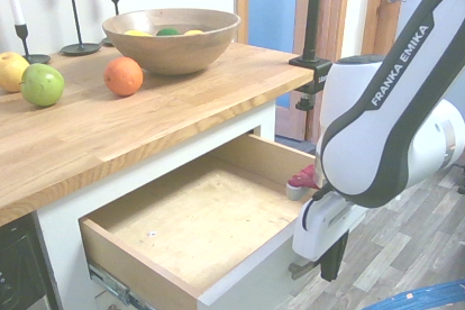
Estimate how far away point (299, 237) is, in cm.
57.3
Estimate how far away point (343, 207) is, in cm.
60.7
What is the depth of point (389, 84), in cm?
40.9
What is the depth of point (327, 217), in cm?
56.9
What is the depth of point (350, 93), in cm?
52.3
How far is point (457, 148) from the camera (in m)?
0.484
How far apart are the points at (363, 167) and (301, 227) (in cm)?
15.9
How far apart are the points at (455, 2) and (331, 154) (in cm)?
17.8
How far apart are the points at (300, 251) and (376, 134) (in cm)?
21.6
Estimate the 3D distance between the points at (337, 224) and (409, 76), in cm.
26.3
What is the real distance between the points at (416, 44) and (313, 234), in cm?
26.4
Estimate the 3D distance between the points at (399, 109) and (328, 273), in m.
0.348
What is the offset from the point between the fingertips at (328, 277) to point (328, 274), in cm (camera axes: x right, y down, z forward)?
-0.3, -0.9, -1.4
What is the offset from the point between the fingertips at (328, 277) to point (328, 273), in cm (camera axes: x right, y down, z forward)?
-0.4, -1.1, -1.6
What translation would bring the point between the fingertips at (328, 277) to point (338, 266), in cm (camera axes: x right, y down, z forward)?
1.2, -2.1, -1.4
